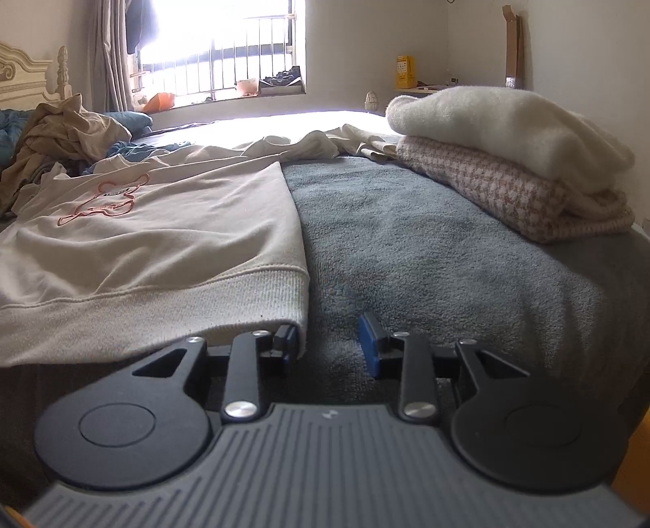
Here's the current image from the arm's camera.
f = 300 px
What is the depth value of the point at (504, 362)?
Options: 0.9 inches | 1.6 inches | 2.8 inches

2.8 inches

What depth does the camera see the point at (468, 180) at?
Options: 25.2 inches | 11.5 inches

11.5 inches

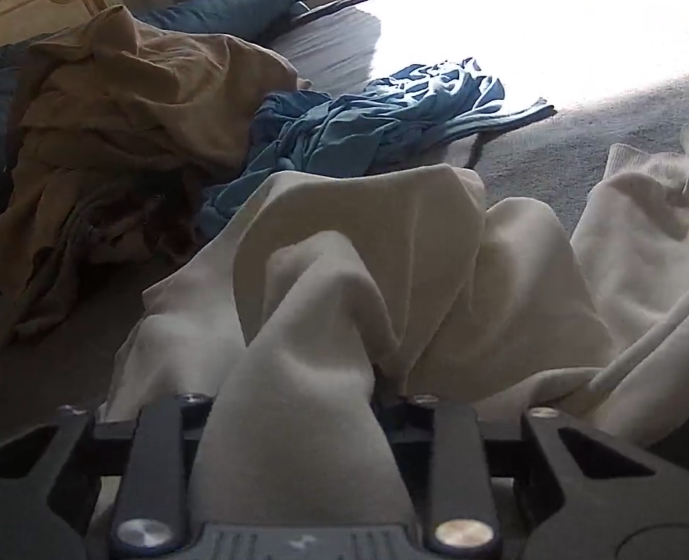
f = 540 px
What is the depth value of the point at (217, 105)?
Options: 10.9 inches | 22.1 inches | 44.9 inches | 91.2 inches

22.1 inches

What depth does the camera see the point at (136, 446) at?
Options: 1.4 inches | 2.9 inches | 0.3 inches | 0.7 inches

2.9 inches

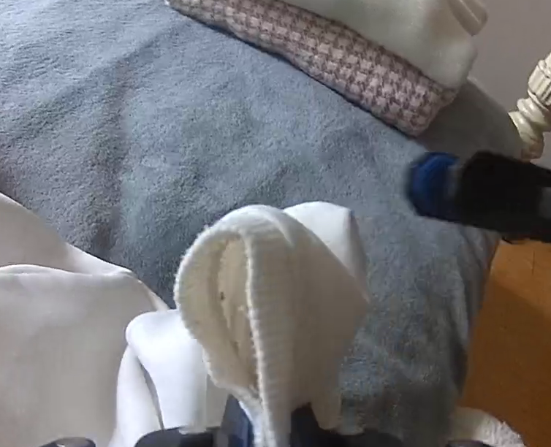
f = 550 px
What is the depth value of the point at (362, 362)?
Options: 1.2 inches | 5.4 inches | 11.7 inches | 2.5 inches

11.7 inches

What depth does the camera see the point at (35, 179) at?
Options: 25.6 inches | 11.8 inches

11.8 inches

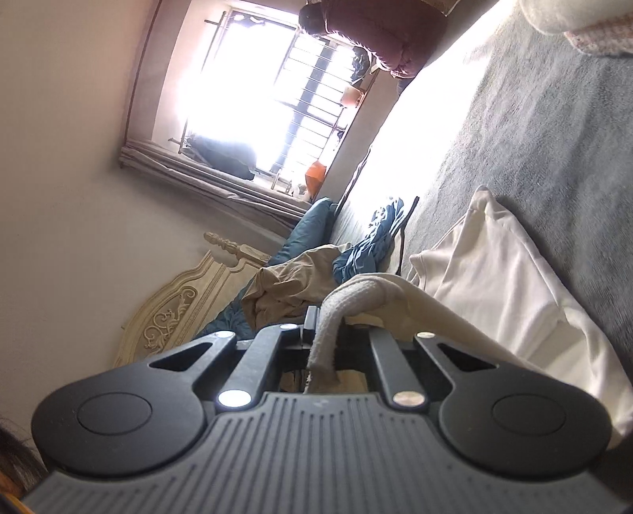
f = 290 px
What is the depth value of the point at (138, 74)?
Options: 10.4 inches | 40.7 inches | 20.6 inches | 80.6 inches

80.6 inches

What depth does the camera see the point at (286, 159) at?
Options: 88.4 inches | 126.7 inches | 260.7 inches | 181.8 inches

126.7 inches

